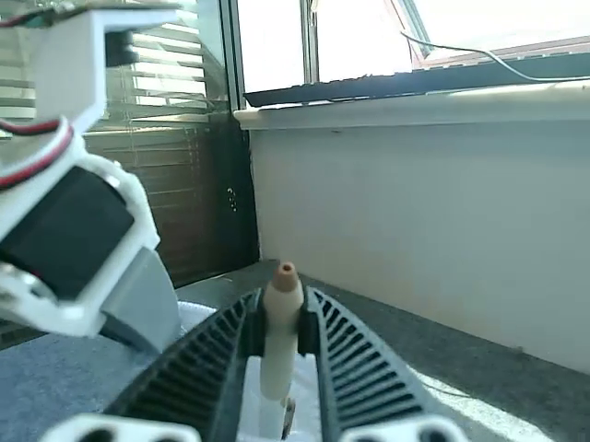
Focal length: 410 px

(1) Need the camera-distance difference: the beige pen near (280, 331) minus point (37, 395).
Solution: Approximately -12.3in.
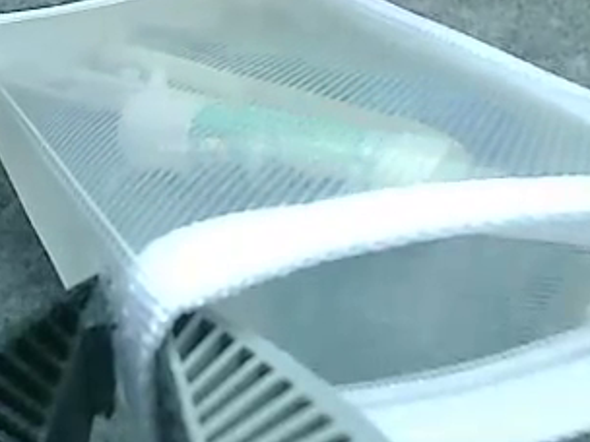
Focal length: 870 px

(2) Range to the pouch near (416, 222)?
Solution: Approximately 5.2in.
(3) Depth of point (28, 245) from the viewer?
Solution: Approximately 11.3in.
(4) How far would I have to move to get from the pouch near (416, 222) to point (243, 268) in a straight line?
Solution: Approximately 1.1in.
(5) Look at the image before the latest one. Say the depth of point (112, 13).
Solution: Approximately 5.4in.
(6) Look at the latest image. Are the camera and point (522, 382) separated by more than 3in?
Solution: Yes.
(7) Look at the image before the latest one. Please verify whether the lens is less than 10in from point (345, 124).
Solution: No.
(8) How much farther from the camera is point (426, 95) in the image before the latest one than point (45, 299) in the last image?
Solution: 5.6in.
